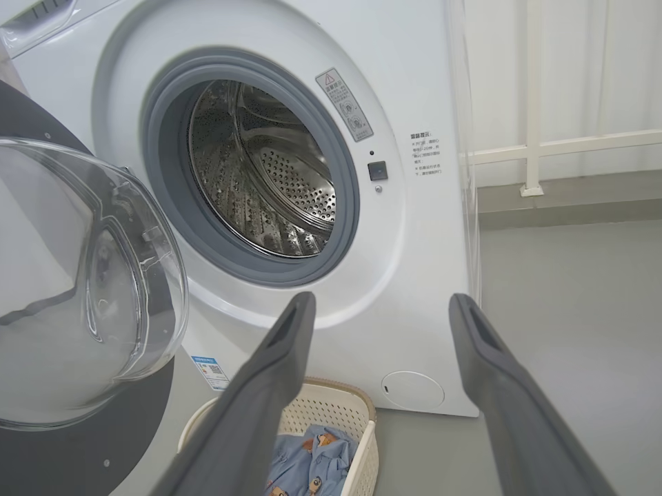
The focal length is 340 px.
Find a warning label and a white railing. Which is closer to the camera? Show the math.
Warning label: at (331, 81), depth ≈ 35.4 cm
White railing: at (520, 150), depth ≈ 105.3 cm
Comparison: 35.4 < 105.3
Closer to the camera: warning label
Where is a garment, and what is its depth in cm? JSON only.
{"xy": [312, 459], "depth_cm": 48.7}
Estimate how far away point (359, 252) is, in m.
0.462
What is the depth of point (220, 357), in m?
0.659
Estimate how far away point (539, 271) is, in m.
0.892
